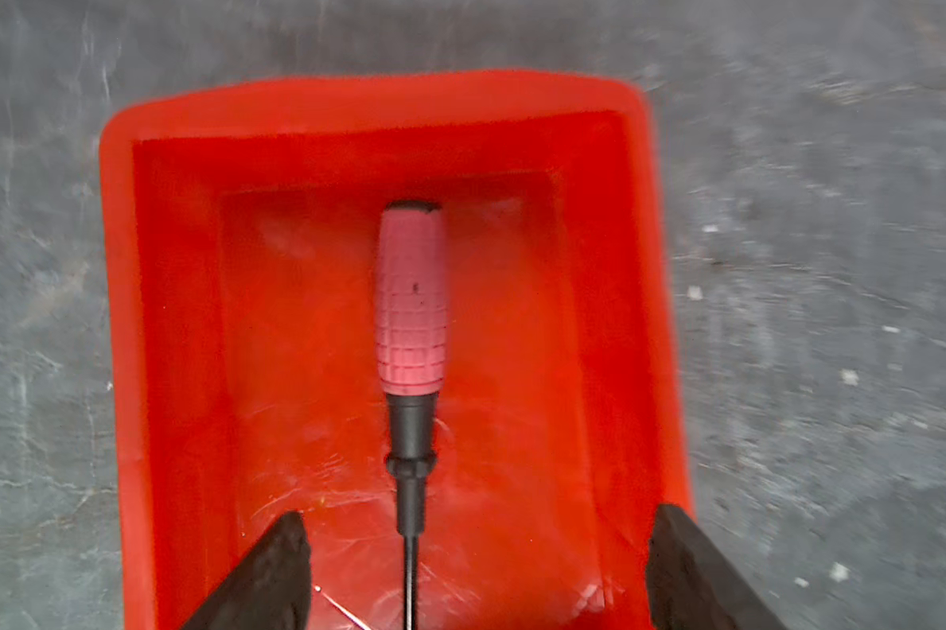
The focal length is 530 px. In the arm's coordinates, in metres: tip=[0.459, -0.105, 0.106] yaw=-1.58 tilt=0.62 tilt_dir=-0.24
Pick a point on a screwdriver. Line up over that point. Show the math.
Screwdriver: pixel (412, 300)
Where the gripper would land: (436, 450)
Error right in the image ~ -0.008 m
Error up in the image ~ 0.044 m
Image right, in the arm's axes = (cos(yaw), sin(yaw)) = (cos(-1.58), sin(-1.58)) = (-0.009, -1.000)
Image up, in the arm's axes = (-sin(yaw), cos(yaw)) = (1.000, -0.009)
Move = error right * image right + error up * image up = -0.008 * (-0.009, -1.000) + 0.044 * (1.000, -0.009) = (0.044, 0.008) m
New position = tip + move = (0.459, -0.105) + (0.044, 0.008) = (0.503, -0.097) m
Length of the move = sqrt(0.044**2 + 0.008**2) = 0.045 m
Already lined up (within 0.02 m)? 0.045 >= 0.02, so no
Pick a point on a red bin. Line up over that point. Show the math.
Red bin: pixel (627, 326)
Where the gripper would land: (436, 450)
Error right in the image ~ 0.050 m
Error up in the image ~ 0.036 m
Image right, in the arm's axes = (cos(yaw), sin(yaw)) = (cos(-1.58), sin(-1.58)) = (-0.009, -1.000)
Image up, in the arm's axes = (-sin(yaw), cos(yaw)) = (1.000, -0.009)
Move = error right * image right + error up * image up = 0.050 * (-0.009, -1.000) + 0.036 * (1.000, -0.009) = (0.036, -0.050) m
New position = tip + move = (0.459, -0.105) + (0.036, -0.050) = (0.495, -0.155) m
Length of the move = sqrt(0.036**2 + (-0.050)**2) = 0.062 m
Already lined up (within 0.02 m)? 0.062 >= 0.02, so no
